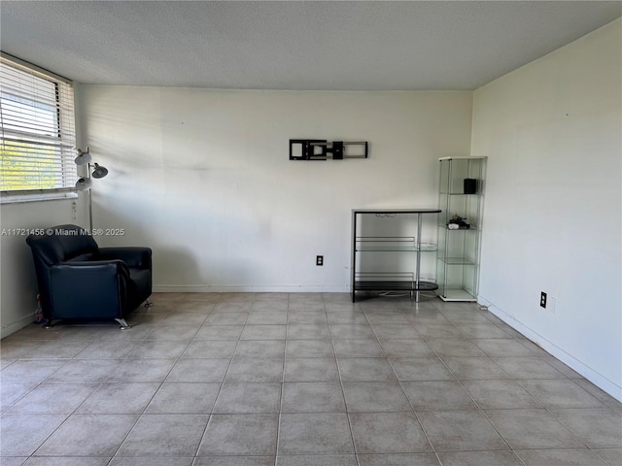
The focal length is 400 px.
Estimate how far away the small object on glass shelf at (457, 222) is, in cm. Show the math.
Opposite edges: (446, 224), (470, 224)
Real size ≈ 26.0 cm
Size in pixels = 470 - 446 = 24 px
Distance = focal length · real size / size in pixels = 400 · 26.0 / 24 = 433.3 cm
